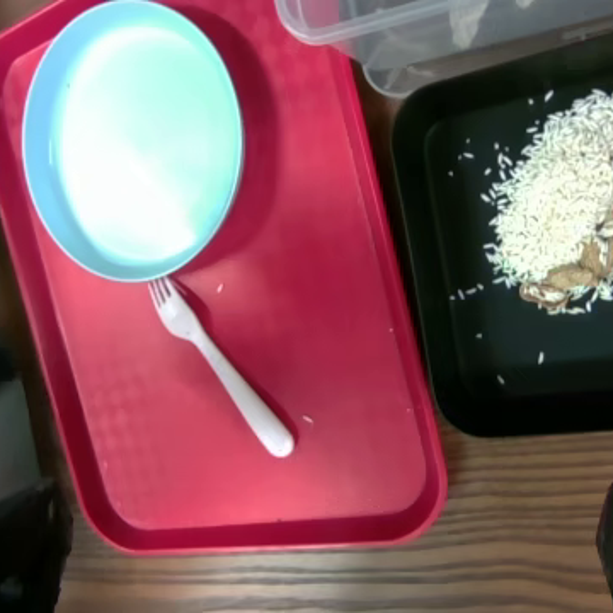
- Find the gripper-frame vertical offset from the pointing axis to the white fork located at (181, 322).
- 10.1 cm down
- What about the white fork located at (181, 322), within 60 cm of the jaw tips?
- yes
